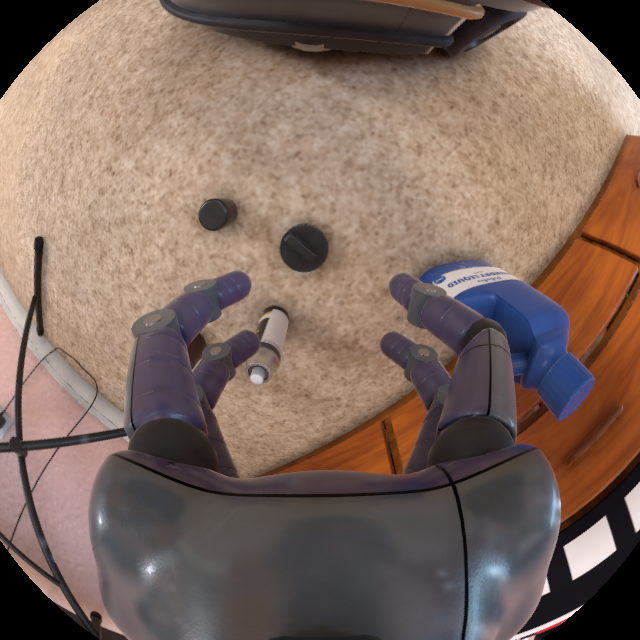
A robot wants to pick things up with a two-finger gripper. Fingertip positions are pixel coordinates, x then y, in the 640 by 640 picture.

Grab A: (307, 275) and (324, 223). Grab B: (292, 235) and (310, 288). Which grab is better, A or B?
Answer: A

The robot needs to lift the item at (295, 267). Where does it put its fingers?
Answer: [[275, 238], [334, 255]]

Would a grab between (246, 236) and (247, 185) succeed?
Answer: No

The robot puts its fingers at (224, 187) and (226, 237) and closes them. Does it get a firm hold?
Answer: Yes

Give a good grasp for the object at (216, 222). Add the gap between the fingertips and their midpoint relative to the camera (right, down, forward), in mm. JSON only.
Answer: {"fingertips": [[218, 191], [224, 234]], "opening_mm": 65, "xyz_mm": [-143, -155, 295]}

